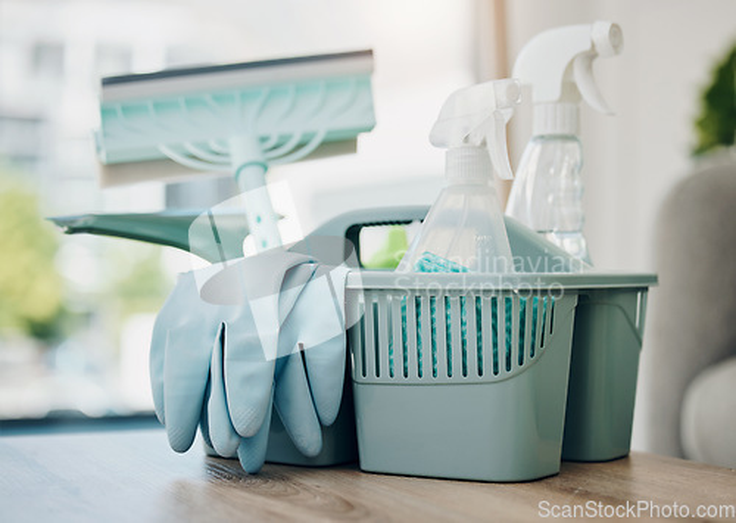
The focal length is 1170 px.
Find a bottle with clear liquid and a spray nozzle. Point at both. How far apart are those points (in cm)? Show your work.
Bottle with clear liquid: pixel (560, 127), depth ~ 106.8 cm
Spray nozzle: pixel (568, 62), depth ~ 105.5 cm
Difference across the image ~ 5.7 cm
Depth difference = 106.8 - 105.5 = 1.3 cm
Total distance = sqrt(difference across the image**2 + depth difference**2) = sqrt(5.7**2 + 1.3**2) = 5.8 cm
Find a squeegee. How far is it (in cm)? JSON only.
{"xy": [234, 121], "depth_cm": 122.4}
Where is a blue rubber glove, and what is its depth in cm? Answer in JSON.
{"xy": [250, 354], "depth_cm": 90.2}
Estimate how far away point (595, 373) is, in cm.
100.3
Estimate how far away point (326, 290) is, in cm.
92.4
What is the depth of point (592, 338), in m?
0.998
